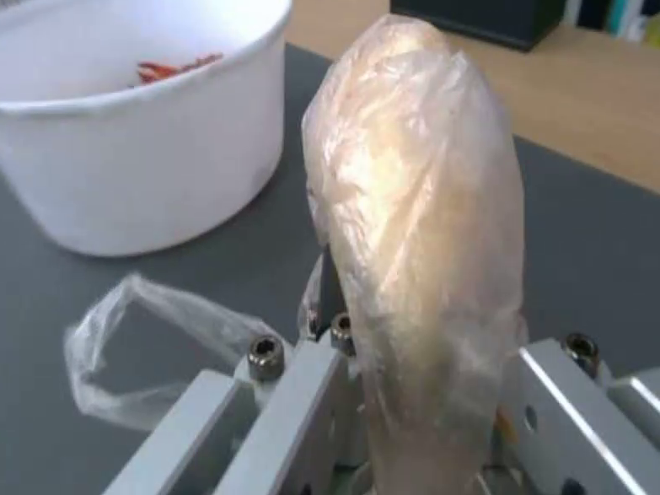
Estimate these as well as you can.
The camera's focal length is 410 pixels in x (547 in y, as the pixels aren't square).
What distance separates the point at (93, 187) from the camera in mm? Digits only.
248

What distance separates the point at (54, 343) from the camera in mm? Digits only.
256

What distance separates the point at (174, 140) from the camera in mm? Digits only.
235

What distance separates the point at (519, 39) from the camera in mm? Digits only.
460

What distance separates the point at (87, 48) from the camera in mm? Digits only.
370

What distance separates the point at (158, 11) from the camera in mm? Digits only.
390

